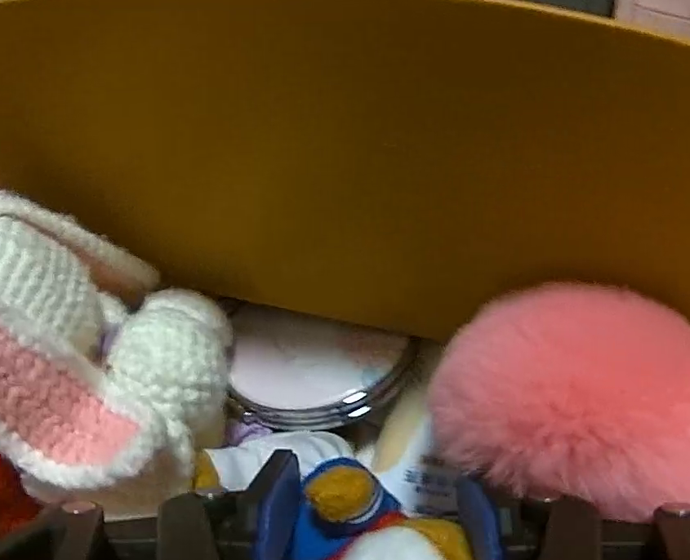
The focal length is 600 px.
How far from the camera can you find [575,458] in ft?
0.357

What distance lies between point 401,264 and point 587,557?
95 millimetres

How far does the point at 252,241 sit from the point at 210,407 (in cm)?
4.7

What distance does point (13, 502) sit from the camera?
0.602ft

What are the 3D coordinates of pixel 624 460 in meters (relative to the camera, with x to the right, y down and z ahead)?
(0.054, 0.034, 0.105)

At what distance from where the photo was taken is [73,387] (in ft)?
0.441

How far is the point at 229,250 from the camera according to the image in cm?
17.2

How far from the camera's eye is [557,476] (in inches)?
4.32

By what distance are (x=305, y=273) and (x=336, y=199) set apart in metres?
0.034

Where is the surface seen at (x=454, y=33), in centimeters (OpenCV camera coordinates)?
(1.9, -4.3, 10.0)

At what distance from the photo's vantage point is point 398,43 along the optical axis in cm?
10.4

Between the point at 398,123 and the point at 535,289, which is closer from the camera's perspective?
the point at 398,123

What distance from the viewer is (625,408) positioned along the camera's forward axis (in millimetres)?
109

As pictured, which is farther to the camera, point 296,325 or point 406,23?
point 296,325

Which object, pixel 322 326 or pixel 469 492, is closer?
pixel 469 492

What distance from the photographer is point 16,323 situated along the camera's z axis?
0.422ft

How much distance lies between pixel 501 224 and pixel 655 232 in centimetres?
3.4

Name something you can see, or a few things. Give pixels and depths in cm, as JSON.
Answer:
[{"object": "white crocheted bunny", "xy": [67, 339], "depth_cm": 13.9}, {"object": "plush toy", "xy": [385, 559], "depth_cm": 10.0}, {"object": "mustard-yellow open box", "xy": [393, 135], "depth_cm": 12.1}, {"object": "round compact", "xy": [312, 380], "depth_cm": 18.5}, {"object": "pink pompom", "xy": [589, 396], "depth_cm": 11.2}]
